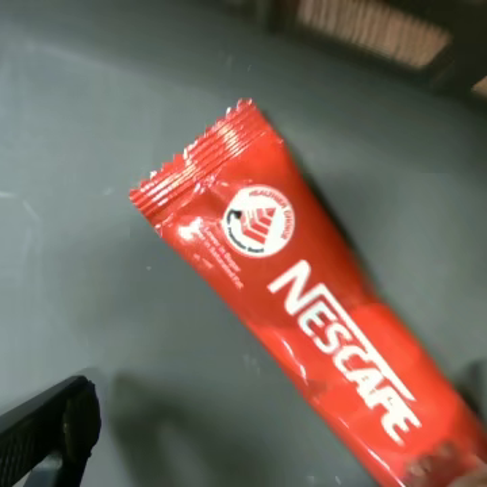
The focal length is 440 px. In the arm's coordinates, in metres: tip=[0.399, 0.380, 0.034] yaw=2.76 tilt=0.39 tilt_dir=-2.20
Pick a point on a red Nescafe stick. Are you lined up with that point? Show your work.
Red Nescafe stick: at (229, 204)
Spot straight below the gripper: (296, 388)
Error right in the picture ≈ -0.015 m
Error up in the picture ≈ 0.043 m
Picture right, in the arm's axes = (cos(yaw), sin(yaw)) = (cos(2.76), sin(2.76)) = (-0.928, 0.372)
Picture up, in the arm's axes = (-sin(yaw), cos(yaw)) = (-0.372, -0.928)
Move = error right × picture right + error up × picture up = -0.015 × (-0.928, 0.372) + 0.043 × (-0.372, -0.928) = (-0.002, -0.045) m
New position = tip + move = (0.399, 0.380) + (-0.002, -0.045) = (0.397, 0.335) m
Length of the move = √((-0.002)² + (-0.045)²) = 0.045 m
Lined up (within 0.02 m)? 0.045 ≥ 0.02, so no
